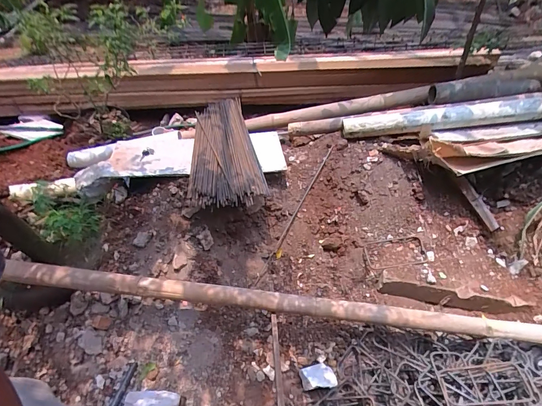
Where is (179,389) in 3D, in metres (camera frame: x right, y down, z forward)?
(-0.349, 0.713, 1.263)

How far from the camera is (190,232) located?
140.0 centimetres

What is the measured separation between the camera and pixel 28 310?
136.1 cm

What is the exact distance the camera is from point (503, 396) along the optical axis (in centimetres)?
117.8

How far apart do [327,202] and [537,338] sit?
92.9cm

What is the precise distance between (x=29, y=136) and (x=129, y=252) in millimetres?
1554

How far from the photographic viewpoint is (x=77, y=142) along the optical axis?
219.3 centimetres

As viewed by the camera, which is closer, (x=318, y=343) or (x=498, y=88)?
(x=318, y=343)

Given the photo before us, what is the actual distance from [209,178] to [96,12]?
1.418 meters

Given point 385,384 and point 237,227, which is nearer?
point 385,384

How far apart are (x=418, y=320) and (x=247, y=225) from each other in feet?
2.513

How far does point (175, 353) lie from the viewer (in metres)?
1.303

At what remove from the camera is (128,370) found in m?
1.301

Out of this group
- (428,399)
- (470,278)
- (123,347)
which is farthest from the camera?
(470,278)

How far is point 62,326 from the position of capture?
1346mm

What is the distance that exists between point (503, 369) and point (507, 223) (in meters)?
0.726

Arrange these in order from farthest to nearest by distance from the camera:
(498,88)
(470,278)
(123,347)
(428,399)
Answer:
(498,88) → (470,278) → (123,347) → (428,399)

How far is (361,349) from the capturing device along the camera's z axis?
1.319m

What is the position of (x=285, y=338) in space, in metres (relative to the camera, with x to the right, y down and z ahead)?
(0.056, 0.543, 1.344)

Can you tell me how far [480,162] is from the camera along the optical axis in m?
1.450

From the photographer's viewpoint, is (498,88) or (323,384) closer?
(323,384)

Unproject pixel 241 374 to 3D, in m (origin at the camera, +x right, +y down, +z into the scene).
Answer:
(-0.117, 0.664, 1.292)

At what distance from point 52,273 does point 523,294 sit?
6.280ft
